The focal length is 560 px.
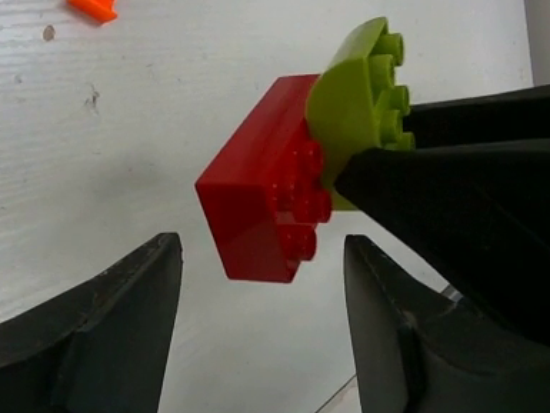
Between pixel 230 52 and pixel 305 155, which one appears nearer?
pixel 305 155

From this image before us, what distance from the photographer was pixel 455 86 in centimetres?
45.3

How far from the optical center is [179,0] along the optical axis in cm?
23.5

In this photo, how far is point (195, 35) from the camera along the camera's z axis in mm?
241

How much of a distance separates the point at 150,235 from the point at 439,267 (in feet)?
0.390

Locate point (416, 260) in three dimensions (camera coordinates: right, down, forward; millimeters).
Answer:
(102, 39, 401)

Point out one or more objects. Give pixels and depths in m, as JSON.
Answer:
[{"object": "green brick", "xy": [359, 107], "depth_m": 0.143}, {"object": "red brick", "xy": [262, 199], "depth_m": 0.132}]

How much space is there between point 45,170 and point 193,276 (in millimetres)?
79

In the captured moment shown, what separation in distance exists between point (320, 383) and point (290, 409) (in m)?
0.027

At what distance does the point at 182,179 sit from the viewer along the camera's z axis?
237mm

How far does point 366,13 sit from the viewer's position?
34.9 centimetres

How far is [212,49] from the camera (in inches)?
9.82

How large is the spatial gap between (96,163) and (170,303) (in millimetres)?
92

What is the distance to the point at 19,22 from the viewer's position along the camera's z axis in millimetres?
184

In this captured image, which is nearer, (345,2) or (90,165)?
(90,165)

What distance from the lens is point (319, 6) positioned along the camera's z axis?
0.310 metres

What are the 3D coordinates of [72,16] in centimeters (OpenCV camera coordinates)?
(-7.2, -6.8, 19.8)

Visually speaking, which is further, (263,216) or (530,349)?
(263,216)
